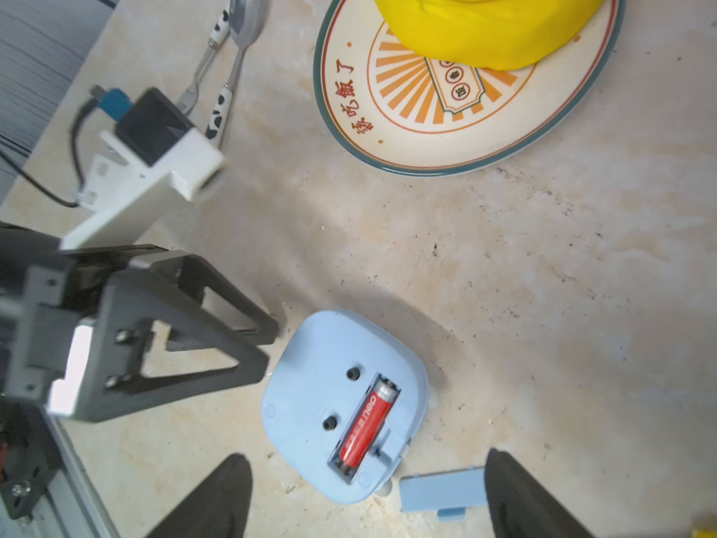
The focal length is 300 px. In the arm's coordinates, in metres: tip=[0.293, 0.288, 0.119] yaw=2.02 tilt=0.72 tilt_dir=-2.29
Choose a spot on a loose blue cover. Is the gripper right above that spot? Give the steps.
Loose blue cover: at (444, 492)
Going straight down, the gripper lands at: (414, 413)
Offset right in the image ~ 0.010 m
Offset up in the image ~ -0.048 m
Image right, in the arm's axes = (cos(yaw), sin(yaw)) = (cos(2.02), sin(2.02)) = (-0.434, 0.901)
Image up, in the arm's axes = (-sin(yaw), cos(yaw)) = (-0.901, -0.434)
Move = offset right * image right + offset up * image up = 0.010 * (-0.434, 0.901) + (-0.048) * (-0.901, -0.434) = (0.039, 0.030) m
New position = tip + move = (0.293, 0.288) + (0.039, 0.030) = (0.332, 0.318) m
Distance to move = sqrt(0.039**2 + 0.030**2) = 0.049 m
Lined up (within 0.02 m)? 0.049 >= 0.02, so no
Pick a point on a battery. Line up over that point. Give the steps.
Battery: at (368, 427)
Going straight down, the gripper lands at: (414, 413)
Offset right in the image ~ -0.026 m
Offset up in the image ~ -0.008 m
Image right, in the arm's axes = (cos(yaw), sin(yaw)) = (cos(2.02), sin(2.02)) = (-0.434, 0.901)
Image up, in the arm's axes = (-sin(yaw), cos(yaw)) = (-0.901, -0.434)
Move = offset right * image right + offset up * image up = -0.026 * (-0.434, 0.901) + (-0.008) * (-0.901, -0.434) = (0.018, -0.020) m
New position = tip + move = (0.293, 0.288) + (0.018, -0.020) = (0.311, 0.268) m
Distance to move = sqrt(0.018**2 + (-0.020)**2) = 0.027 m
Lined up before moving (within 0.02 m)? 0.027 >= 0.02, so no
